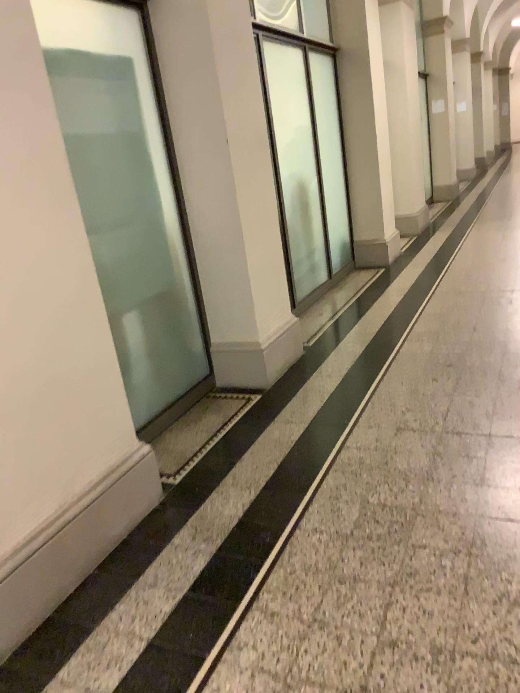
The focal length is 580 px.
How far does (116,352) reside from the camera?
2.80 metres

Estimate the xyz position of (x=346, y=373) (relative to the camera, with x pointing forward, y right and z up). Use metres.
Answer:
(3.48, 0.53, -0.21)

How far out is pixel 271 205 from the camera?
360 cm

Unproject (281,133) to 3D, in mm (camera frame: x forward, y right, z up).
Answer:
(4668, 186, 1672)

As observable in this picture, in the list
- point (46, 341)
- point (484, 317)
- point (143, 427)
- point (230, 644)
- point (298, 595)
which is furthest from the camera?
point (484, 317)

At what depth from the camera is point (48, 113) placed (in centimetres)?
193

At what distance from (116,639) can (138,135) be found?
2.35 m

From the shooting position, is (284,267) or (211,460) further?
(284,267)

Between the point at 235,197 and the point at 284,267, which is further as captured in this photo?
the point at 284,267

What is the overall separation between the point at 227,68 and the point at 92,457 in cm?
216

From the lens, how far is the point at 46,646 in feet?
5.73

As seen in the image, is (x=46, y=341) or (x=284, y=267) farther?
(x=284, y=267)

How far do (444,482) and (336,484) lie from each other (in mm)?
424

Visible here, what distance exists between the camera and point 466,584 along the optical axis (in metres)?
1.75

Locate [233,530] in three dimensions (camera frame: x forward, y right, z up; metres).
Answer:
(2.16, -0.10, -0.72)

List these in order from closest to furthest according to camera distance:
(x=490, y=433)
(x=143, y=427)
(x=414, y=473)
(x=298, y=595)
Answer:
(x=298, y=595) → (x=414, y=473) → (x=490, y=433) → (x=143, y=427)

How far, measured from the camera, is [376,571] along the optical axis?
185 cm

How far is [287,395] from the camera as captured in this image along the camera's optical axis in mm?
3346

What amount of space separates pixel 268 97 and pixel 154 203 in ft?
5.80

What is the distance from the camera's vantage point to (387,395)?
123 inches

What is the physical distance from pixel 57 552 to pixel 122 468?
0.42 m

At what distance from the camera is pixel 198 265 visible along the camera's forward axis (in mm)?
3387

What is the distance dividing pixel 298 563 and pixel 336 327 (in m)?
2.60
